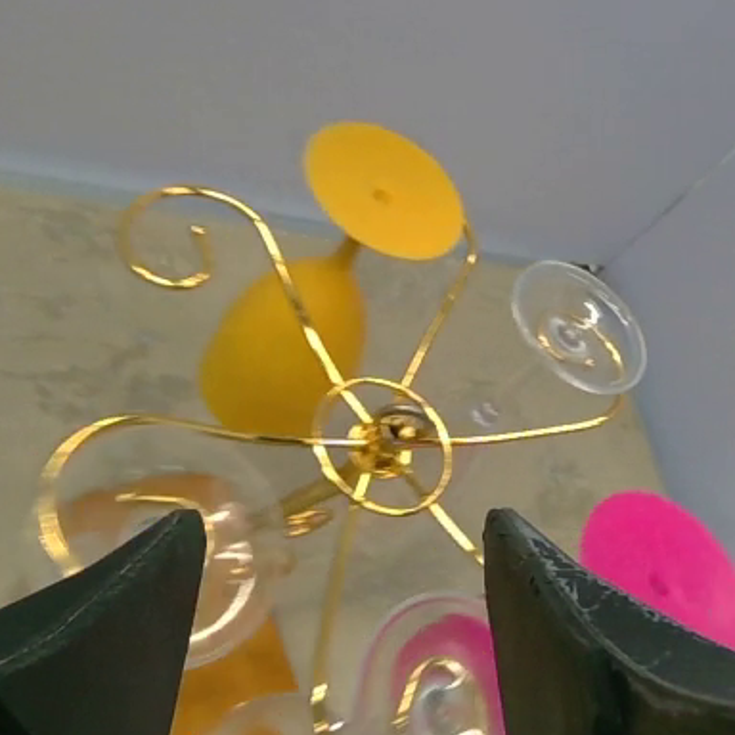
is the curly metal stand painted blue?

no, it's a shiny gold colour.

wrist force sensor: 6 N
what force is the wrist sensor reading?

6 newtons

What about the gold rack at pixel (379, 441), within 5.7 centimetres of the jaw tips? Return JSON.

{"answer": false}

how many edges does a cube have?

a cube has twelve edges.

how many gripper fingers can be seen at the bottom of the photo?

two

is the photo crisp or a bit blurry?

it's a bit soft and blurry overall.

